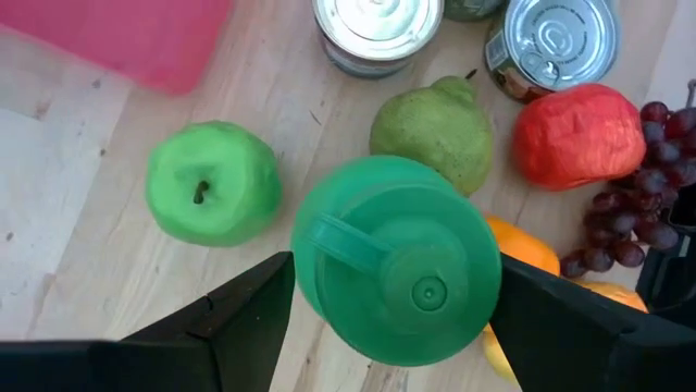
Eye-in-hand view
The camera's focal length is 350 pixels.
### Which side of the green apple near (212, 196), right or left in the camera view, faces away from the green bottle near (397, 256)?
Left.

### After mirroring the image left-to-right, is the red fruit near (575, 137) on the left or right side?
Left.

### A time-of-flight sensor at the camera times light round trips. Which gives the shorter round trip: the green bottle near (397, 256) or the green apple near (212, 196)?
The green bottle.

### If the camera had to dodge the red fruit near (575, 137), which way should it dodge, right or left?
Left.

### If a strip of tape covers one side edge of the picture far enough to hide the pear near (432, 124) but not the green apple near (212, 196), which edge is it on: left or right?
Right.

